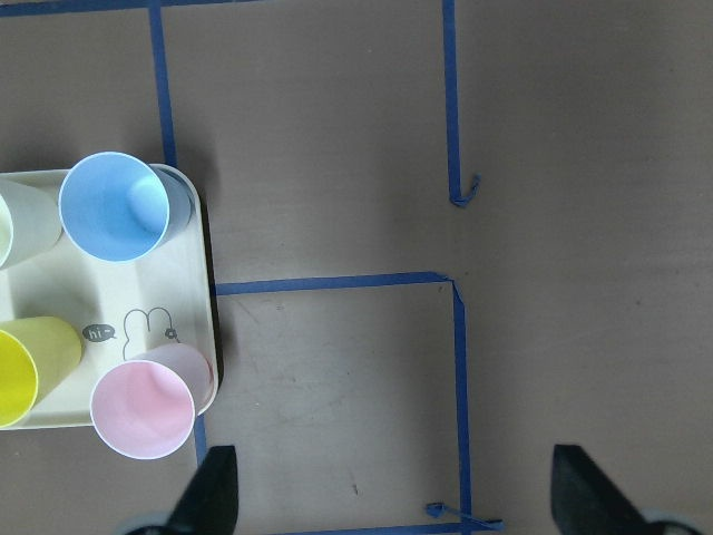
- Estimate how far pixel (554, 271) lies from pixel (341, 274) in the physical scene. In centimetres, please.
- 18.7 cm
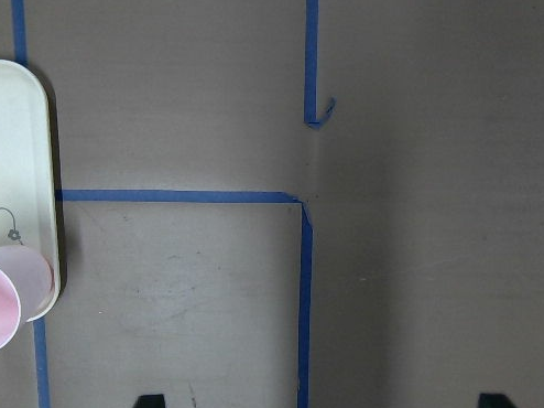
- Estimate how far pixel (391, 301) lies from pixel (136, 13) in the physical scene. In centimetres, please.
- 33.1 cm
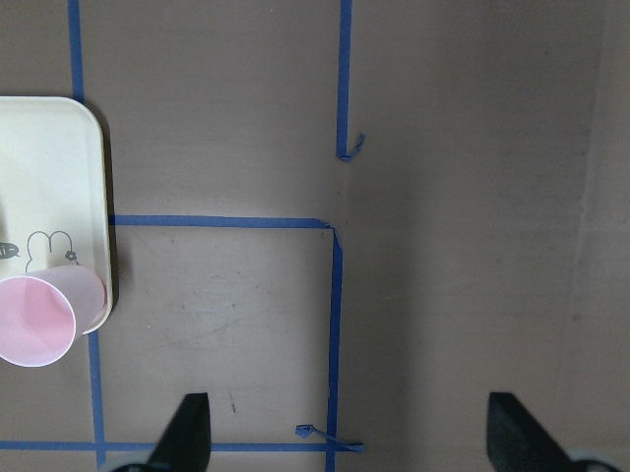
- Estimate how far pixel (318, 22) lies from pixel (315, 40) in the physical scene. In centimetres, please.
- 1.6 cm
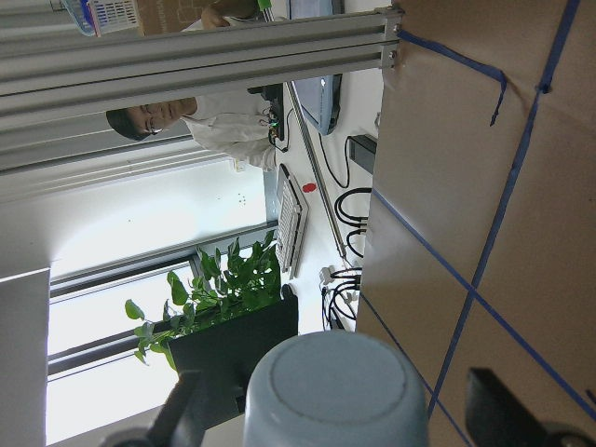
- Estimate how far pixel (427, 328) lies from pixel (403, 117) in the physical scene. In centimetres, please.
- 31.0 cm
